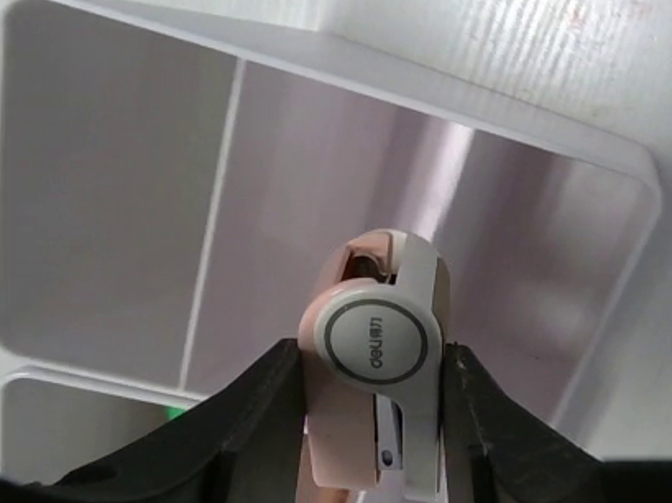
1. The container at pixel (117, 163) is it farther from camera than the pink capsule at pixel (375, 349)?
Yes.
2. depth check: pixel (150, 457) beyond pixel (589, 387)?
No.
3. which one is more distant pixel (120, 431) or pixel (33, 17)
Pixel (120, 431).
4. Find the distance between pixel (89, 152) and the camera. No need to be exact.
~180 mm.
